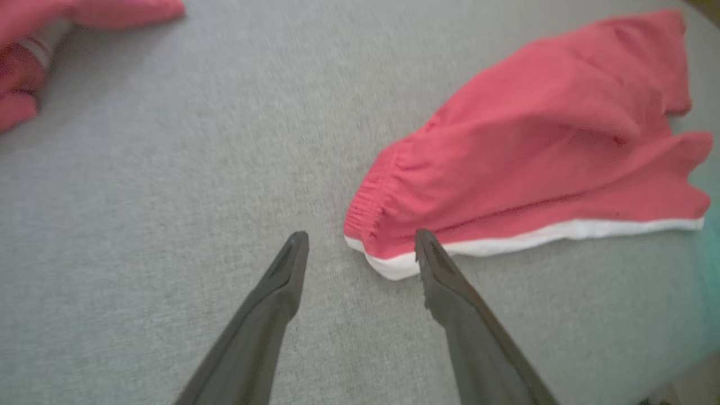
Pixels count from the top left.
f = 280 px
<question>How far does the garment at (534, 157) lie from the point of view of this shot? I need it in cm. A rough figure will do. Leave out the unit.</question>
<answer>15</answer>
<question>how far away is point (445, 219) from the camera in this shot
I need it in cm. A rough figure will do. Leave out the unit.</question>
<answer>15</answer>
<question>Say which is more distant from the camera: point (382, 17) or point (222, 230).</question>
<answer>point (382, 17)</answer>
<question>Determine whether point (563, 54) is positioned at a distance of less than 40 centimeters from the camera.</question>
<answer>Yep</answer>
<question>In this picture, how far from the camera is point (354, 377)? I need it in cm. A rough figure will do. Leave out the unit.</question>
<answer>14</answer>
<question>What is the distance between the camera and point (342, 38)? I need it in cm. A rough figure will do. Leave out the unit.</question>
<answer>21</answer>
<question>Estimate the true distance between the garment at (534, 157) and point (382, 17). I need it in cm. A rough figure will do. Leave out the unit.</question>
<answer>18</answer>
